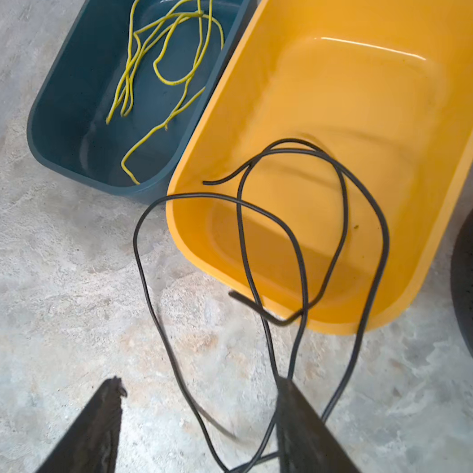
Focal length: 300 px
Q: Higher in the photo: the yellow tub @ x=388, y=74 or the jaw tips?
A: the yellow tub @ x=388, y=74
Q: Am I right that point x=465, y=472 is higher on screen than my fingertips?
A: no
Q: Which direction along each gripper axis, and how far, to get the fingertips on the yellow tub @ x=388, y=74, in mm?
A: right: 166 mm; up: 78 mm; forward: 219 mm
